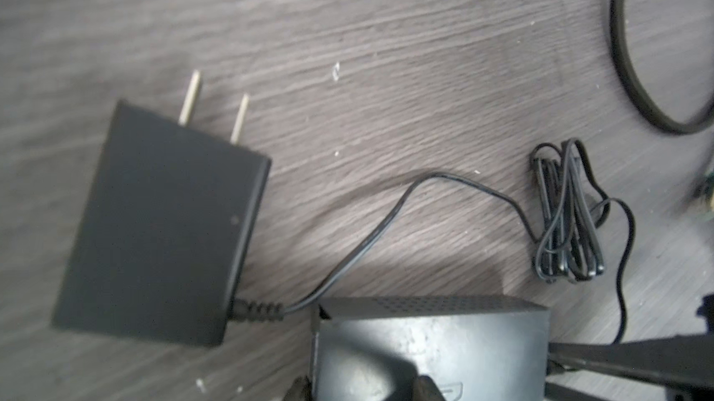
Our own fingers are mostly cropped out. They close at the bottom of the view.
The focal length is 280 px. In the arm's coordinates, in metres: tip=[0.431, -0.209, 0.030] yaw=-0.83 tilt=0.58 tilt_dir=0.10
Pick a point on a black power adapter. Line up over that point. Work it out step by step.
Black power adapter: at (154, 266)
Going straight down, the gripper lands at: (357, 397)
Gap right in the picture ≈ -0.054 m
Gap up in the picture ≈ 0.044 m
Picture right, in the arm's axes = (cos(yaw), sin(yaw)) = (cos(-0.83), sin(-0.83)) = (0.675, -0.738)
Picture up, in the arm's axes = (-sin(yaw), cos(yaw)) = (0.738, 0.675)
Move = gap right × picture right + gap up × picture up = -0.054 × (0.675, -0.738) + 0.044 × (0.738, 0.675) = (-0.004, 0.070) m
Target = tip + move = (0.431, -0.209) + (-0.004, 0.070) = (0.427, -0.139) m
Length of the move = √((-0.004)² + 0.070²) = 0.070 m
Lined up to begin with (within 0.02 m)? 0.070 ≥ 0.02, so no
